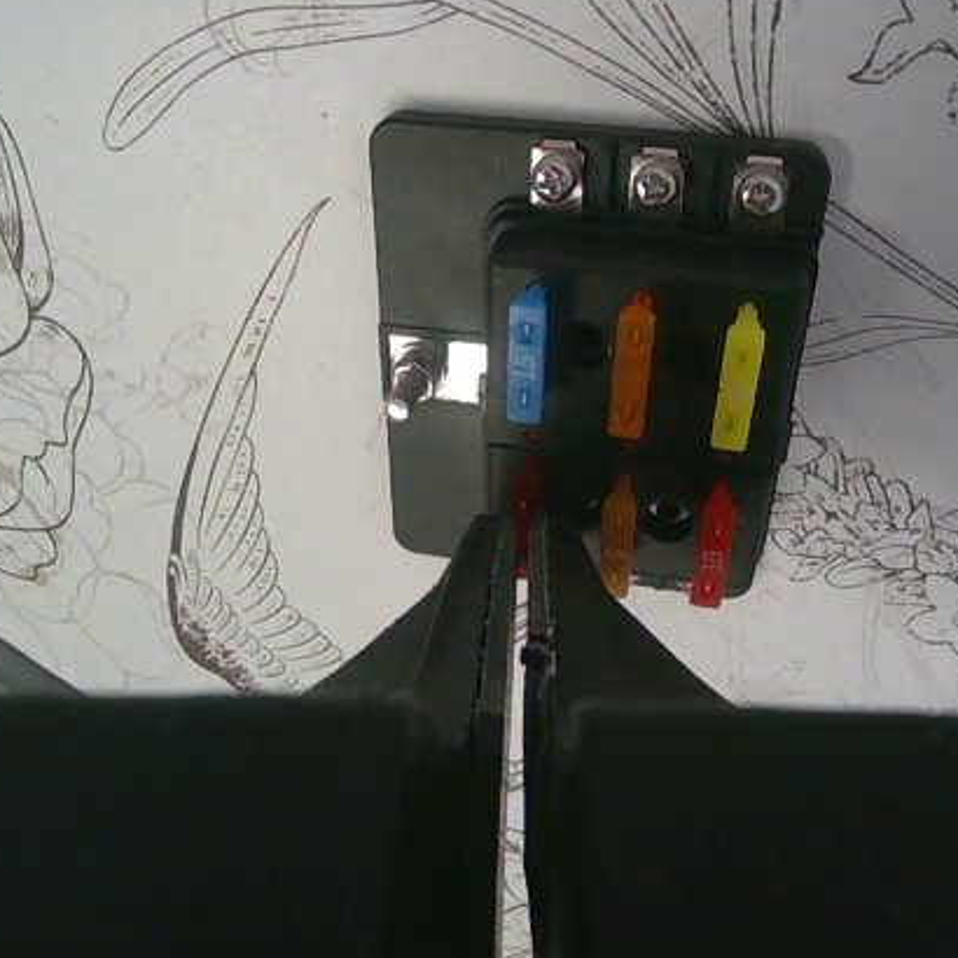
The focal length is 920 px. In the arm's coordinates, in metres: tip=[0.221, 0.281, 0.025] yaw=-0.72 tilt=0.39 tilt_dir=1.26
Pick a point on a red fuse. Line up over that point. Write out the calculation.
Red fuse: at (720, 517)
Going straight down, the gripper lands at: (512, 489)
Offset right in the picture ≈ 0.035 m
Offset up in the picture ≈ 0.001 m
Picture right, in the arm's axes = (cos(yaw), sin(yaw)) = (cos(-0.72), sin(-0.72)) = (0.752, -0.659)
Picture up, in the arm's axes = (-sin(yaw), cos(yaw)) = (0.659, 0.752)
Move = offset right × picture right + offset up × picture up = 0.035 × (0.752, -0.659) + 0.001 × (0.659, 0.752) = (0.027, -0.022) m
Goal = tip + move = (0.221, 0.281) + (0.027, -0.022) = (0.248, 0.259) m
Distance to move = √(0.027² + (-0.022)²) = 0.035 m
Lined up already (within 0.02 m)? 0.035 ≥ 0.02, so no
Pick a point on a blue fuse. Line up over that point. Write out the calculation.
Blue fuse: at (529, 311)
Going straight down, the gripper lands at: (512, 489)
Offset right in the picture ≈ 0.004 m
Offset up in the picture ≈ 0.035 m
Picture right, in the arm's axes = (cos(yaw), sin(yaw)) = (cos(-0.72), sin(-0.72)) = (0.752, -0.659)
Picture up, in the arm's axes = (-sin(yaw), cos(yaw)) = (0.659, 0.752)
Move = offset right × picture right + offset up × picture up = 0.004 × (0.752, -0.659) + 0.035 × (0.659, 0.752) = (0.026, 0.024) m
Goal = tip + move = (0.221, 0.281) + (0.026, 0.024) = (0.247, 0.305) m
Distance to move = √(0.026² + 0.024²) = 0.035 m
Lined up already (within 0.02 m)? 0.035 ≥ 0.02, so no
